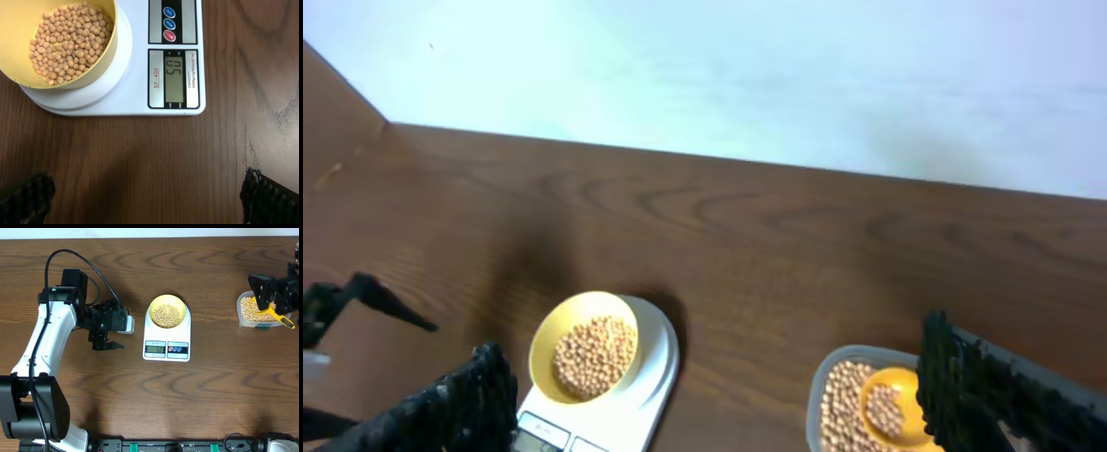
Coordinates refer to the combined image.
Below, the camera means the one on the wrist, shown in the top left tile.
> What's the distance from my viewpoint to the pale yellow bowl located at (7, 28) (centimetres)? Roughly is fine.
19 cm.
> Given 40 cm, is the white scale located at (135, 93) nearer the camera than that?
Yes.
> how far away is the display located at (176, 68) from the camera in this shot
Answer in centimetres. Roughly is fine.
22 cm.
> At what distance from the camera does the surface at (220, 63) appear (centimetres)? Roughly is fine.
23 cm.
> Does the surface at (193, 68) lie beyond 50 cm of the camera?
No.
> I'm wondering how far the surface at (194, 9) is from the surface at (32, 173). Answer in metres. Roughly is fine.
0.27 m.
